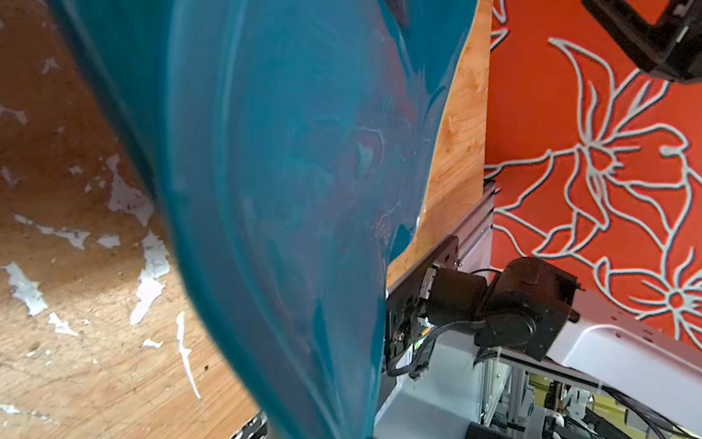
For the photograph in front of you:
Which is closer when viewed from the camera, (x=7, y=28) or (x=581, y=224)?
(x=7, y=28)

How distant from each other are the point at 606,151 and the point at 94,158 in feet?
2.199

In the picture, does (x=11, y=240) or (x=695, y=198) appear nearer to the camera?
(x=11, y=240)

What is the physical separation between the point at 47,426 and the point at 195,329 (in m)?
0.070

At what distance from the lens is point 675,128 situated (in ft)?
1.902

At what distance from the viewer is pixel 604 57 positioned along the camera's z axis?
601 mm

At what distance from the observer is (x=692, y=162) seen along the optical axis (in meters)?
0.580

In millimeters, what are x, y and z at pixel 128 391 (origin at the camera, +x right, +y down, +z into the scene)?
(-100, 73, 189)

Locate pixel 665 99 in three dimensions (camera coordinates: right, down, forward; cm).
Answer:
(41.8, -14.9, 57.6)

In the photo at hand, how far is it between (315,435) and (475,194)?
0.593 metres

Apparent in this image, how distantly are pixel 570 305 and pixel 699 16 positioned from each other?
0.241 metres

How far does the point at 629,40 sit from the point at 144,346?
1.282 ft

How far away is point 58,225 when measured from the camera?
15.5 cm

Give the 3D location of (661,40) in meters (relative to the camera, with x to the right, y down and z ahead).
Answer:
(0.229, -0.123, 0.319)

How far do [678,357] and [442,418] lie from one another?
34.6 centimetres

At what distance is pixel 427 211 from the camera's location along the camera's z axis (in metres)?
0.472

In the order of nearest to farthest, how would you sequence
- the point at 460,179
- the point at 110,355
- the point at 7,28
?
the point at 7,28 < the point at 110,355 < the point at 460,179

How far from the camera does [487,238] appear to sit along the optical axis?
737 mm

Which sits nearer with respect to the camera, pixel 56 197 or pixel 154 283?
pixel 56 197

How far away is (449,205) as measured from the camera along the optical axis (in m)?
0.535

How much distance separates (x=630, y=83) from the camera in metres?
0.594

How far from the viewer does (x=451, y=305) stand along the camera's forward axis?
0.451 m

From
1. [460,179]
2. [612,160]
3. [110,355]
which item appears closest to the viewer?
[110,355]
